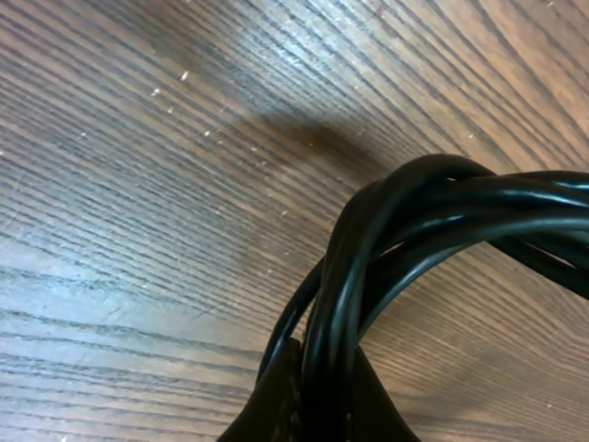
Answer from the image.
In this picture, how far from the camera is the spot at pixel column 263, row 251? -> 163 millimeters
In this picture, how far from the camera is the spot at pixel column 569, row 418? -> 256 millimeters
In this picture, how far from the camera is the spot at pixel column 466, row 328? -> 203 millimeters
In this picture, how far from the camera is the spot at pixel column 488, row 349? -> 212 millimeters
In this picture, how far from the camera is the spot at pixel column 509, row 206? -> 74 millimeters
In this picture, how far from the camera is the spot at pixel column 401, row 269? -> 79 millimeters
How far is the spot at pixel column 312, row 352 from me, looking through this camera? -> 74 millimeters
